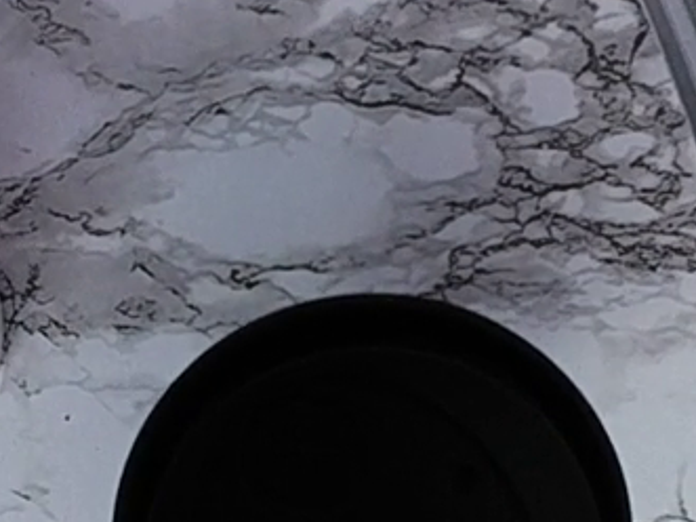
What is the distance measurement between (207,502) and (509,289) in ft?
0.466

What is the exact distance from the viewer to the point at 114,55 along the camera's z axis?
0.794 feet

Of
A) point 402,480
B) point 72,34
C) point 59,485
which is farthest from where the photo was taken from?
point 72,34

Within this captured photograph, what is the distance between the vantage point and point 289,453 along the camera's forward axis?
10.9cm

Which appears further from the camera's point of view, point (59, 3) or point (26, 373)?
point (59, 3)

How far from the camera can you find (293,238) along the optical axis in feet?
0.758

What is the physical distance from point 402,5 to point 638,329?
13.6 cm

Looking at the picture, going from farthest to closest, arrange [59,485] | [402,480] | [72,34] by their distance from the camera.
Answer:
[72,34]
[59,485]
[402,480]

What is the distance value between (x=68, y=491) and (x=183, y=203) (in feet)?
0.338

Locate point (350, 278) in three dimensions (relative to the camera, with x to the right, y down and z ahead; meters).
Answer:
(0.001, 0.006, 0.228)

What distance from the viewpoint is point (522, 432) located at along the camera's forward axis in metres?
0.106

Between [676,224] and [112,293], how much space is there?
0.623 feet

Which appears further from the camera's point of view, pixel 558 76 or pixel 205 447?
pixel 558 76

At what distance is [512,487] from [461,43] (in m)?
0.176

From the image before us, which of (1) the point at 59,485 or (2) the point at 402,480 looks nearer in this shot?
(2) the point at 402,480

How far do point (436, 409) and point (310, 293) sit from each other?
0.123 m

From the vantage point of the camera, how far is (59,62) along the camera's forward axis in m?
0.242

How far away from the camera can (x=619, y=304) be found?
0.226m

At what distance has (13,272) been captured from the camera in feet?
0.758

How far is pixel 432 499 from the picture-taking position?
0.106 metres

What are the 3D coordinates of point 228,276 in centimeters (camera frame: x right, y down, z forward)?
(-3.8, 0.5, 23.0)

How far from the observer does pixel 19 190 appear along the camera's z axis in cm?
23.5

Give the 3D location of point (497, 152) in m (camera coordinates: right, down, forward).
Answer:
(0.049, -0.036, 0.235)
